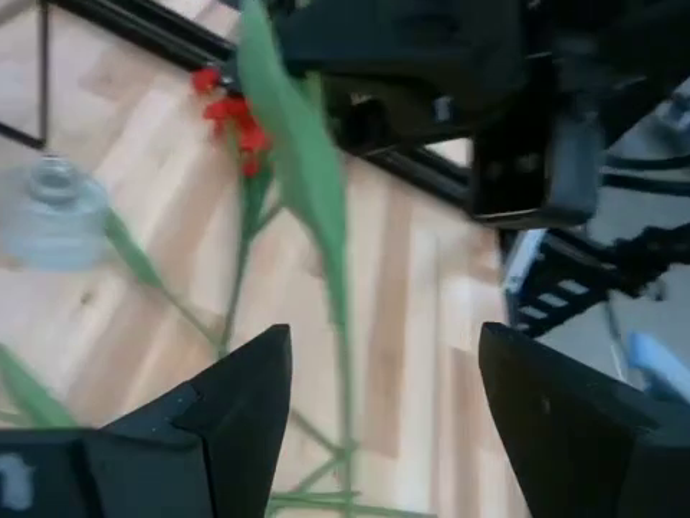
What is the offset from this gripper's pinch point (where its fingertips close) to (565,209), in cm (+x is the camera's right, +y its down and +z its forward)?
(7.6, -4.0, 7.3)

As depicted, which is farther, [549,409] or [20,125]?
[20,125]

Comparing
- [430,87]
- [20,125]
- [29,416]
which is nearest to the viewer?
[430,87]

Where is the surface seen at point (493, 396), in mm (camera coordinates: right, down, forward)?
(31, 29, 97)

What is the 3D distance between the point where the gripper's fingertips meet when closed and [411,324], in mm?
394

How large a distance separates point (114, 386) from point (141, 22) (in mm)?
439

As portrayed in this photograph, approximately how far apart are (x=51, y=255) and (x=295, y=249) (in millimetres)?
214

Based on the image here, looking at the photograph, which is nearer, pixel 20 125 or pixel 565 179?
pixel 565 179

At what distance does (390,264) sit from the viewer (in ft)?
1.748

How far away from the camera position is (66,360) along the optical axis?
323 millimetres

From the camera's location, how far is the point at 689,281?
10.153 feet

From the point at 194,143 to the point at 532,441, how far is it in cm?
48.5

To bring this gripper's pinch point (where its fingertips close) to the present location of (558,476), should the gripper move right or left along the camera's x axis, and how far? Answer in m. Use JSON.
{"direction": "right", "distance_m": 0.024}

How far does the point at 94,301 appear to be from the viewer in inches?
13.97

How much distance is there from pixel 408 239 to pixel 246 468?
0.513m

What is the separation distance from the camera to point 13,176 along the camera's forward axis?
1.037ft

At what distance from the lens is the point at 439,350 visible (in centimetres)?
49.3

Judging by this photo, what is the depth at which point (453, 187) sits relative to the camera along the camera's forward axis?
66.2 centimetres

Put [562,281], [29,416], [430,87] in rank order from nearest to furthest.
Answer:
[430,87], [29,416], [562,281]

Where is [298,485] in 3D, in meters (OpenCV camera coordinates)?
(-0.035, 0.170, 0.347)

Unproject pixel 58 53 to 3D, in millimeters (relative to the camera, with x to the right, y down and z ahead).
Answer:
(-296, -211, 479)

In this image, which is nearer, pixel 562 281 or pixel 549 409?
pixel 549 409

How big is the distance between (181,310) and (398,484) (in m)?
0.231

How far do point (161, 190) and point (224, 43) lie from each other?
0.841 ft

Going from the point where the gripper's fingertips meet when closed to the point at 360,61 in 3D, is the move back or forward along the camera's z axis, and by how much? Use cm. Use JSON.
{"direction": "forward", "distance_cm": 3.7}

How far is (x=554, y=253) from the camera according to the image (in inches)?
27.53

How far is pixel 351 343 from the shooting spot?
445 mm
